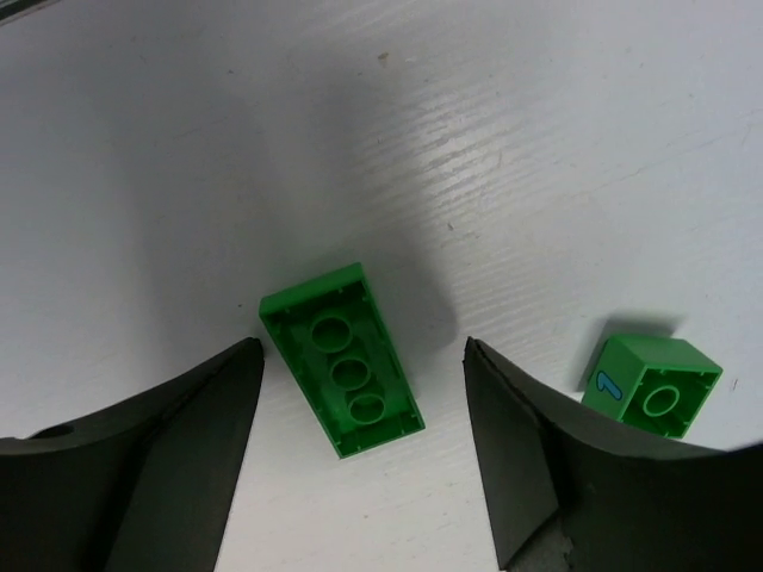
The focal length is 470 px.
How much jaw opening does the green lego at (x=324, y=324) require (m)? -> 0.031 meters
Give me the depth of the green lego at (x=324, y=324). (in m) -> 0.142 meters
How far from the smaller green brick at (x=650, y=381) is the green lego at (x=324, y=324) (m)? -> 0.113 meters
